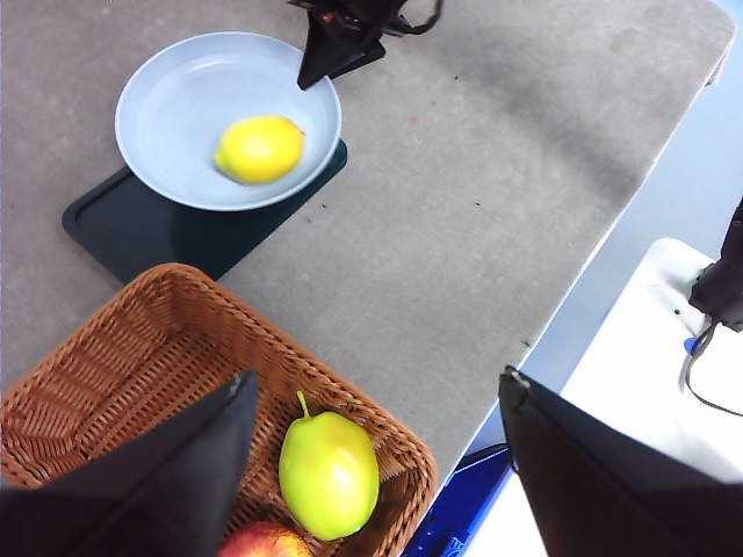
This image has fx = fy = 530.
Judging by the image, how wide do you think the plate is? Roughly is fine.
223 millimetres
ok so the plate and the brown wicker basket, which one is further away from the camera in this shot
the plate
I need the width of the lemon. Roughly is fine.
85 millimetres
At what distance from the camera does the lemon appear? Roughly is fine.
519 millimetres
